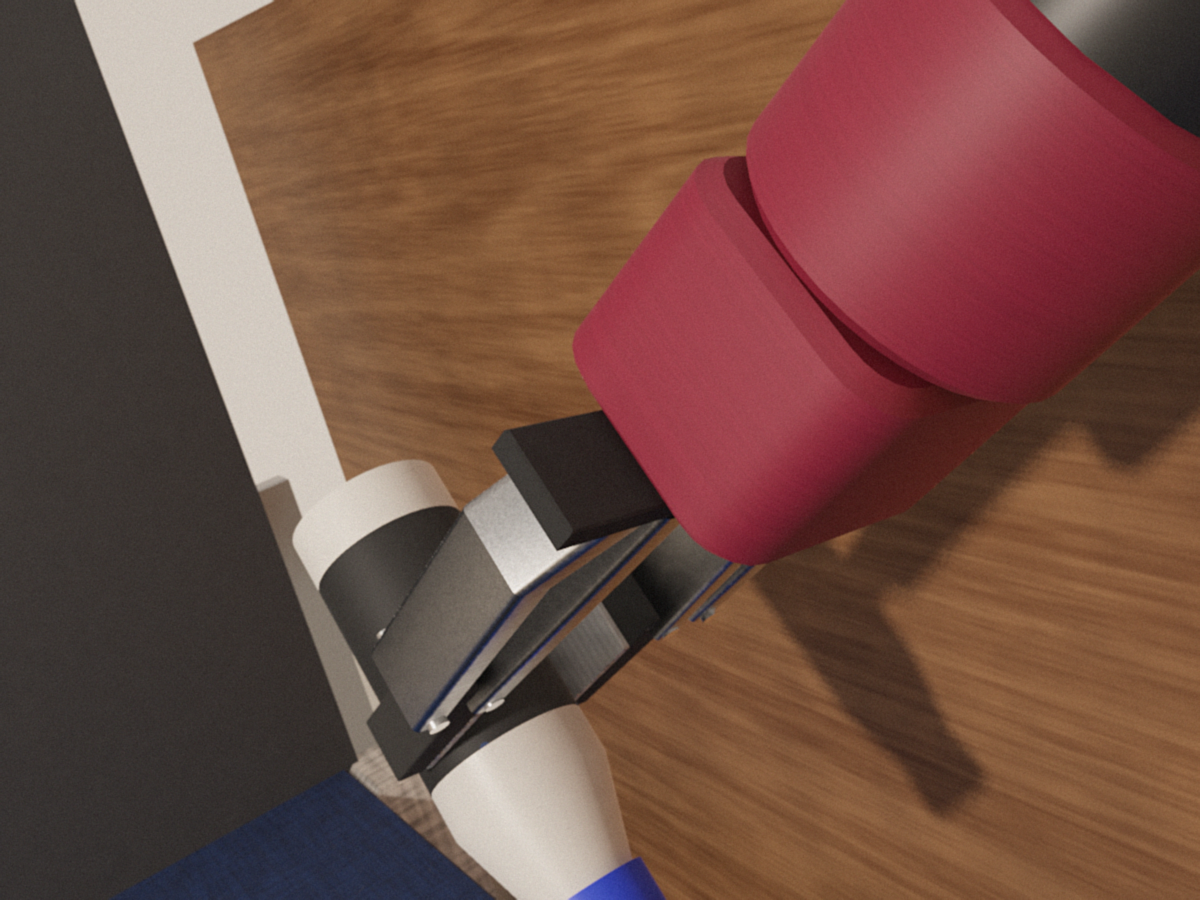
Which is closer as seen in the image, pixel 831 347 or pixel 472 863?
pixel 831 347

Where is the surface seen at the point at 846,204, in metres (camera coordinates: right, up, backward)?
(0.036, 0.036, -0.188)

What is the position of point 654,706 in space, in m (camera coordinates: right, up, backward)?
(0.027, -0.125, -0.633)

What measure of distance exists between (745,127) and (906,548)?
0.482ft

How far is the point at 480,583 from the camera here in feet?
0.767

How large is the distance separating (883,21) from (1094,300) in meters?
0.050

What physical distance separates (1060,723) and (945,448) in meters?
0.210

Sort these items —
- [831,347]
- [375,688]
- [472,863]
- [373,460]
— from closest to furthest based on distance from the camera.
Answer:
[831,347], [375,688], [373,460], [472,863]

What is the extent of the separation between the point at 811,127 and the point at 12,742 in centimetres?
73.8

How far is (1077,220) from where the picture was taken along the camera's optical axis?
175 millimetres

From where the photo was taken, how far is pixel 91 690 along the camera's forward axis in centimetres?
80.2

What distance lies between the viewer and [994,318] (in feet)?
0.614

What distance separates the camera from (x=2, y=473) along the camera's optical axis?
0.760m

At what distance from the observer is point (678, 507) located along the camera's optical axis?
0.220m

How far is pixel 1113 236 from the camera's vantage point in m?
0.176

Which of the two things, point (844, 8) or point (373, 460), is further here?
point (373, 460)

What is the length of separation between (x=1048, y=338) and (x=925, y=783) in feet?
1.042

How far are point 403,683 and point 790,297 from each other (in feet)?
0.388

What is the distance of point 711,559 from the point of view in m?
0.294

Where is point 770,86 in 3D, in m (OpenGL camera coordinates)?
(0.052, 0.111, -0.397)

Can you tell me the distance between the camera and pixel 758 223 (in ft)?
0.668

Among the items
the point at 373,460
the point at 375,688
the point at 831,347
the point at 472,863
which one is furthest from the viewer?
the point at 472,863

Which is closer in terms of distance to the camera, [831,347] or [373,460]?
[831,347]
